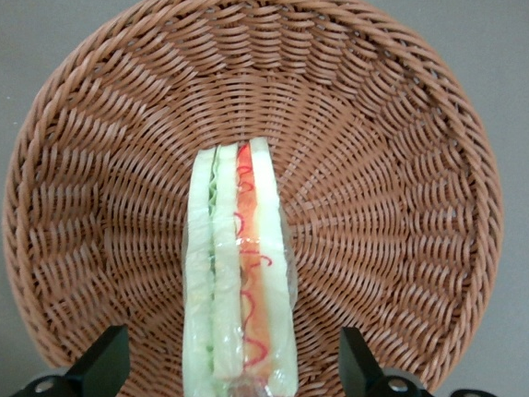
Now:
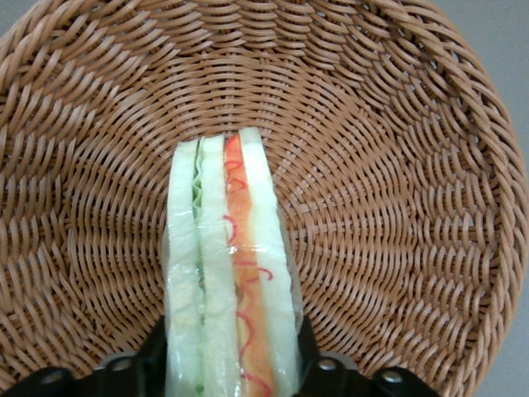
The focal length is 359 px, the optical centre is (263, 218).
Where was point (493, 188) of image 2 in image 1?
[470, 184]
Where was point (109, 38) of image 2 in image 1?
[139, 66]
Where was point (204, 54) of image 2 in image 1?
[218, 74]
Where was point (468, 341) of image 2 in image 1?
[453, 316]
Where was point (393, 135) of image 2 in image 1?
[385, 139]
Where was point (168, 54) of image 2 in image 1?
[188, 76]
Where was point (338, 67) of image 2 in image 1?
[335, 82]
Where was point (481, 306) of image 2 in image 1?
[463, 285]
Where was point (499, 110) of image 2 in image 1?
[472, 117]
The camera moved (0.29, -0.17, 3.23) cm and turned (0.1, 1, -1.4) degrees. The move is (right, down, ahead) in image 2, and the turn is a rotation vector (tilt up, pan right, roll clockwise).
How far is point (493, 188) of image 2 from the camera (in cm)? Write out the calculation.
In image 1: (470, 184)
Lens distortion: small
With the camera's turn undone = (470, 184) rotated by (-0.1, -1, 1.4) degrees = (462, 190)
Disparity in x = 462 - 493 = -31 px
Pixels from centre = 462 - 263 = 199 px
Depth = (focal length * move right - pixels from centre * move ahead) / disparity = (359 * 0.29 - 199 * 3.23) / (-31) = (104.11 - 642.77) / (-31) = -538.66 / (-31) = 17.4 cm
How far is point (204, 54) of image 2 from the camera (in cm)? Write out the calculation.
In image 1: (218, 74)
Lens distortion: small
With the camera's turn undone = (218, 74) rotated by (-0.1, -1, 1.4) degrees = (215, 73)
Disparity in y = 73 - 54 = 19 px
Pixels from centre = 73 - 218 = -145 px
Depth = (focal length * move down - pixels from centre * move ahead) / disparity = (359 * (-0.17) - (-145) * 3.23) / 19 = (-61.03 - (-468.35)) / 19 = 407.32 / 19 = 21.4 cm
